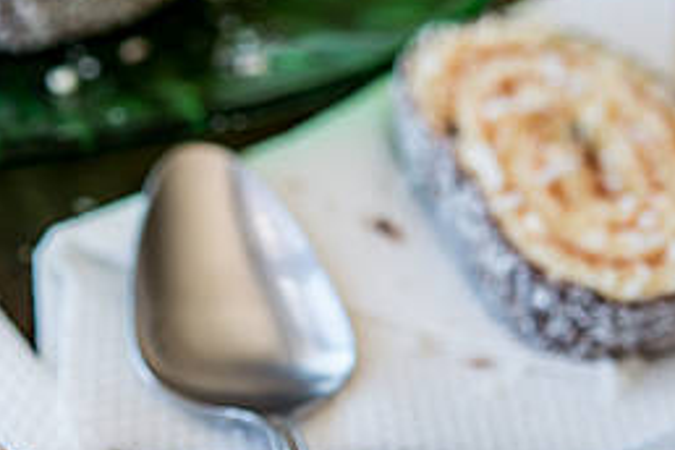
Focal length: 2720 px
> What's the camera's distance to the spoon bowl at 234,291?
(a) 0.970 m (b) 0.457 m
(b) 0.457 m
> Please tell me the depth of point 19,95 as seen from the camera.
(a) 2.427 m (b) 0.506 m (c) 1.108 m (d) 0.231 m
(b) 0.506 m
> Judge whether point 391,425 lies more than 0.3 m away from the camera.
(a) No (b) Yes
(b) Yes
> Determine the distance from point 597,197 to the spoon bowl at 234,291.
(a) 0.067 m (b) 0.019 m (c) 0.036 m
(a) 0.067 m
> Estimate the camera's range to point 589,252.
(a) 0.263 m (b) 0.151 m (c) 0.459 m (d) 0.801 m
(c) 0.459 m
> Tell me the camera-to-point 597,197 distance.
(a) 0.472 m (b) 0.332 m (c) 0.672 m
(a) 0.472 m
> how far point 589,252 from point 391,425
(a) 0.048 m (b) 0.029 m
(a) 0.048 m
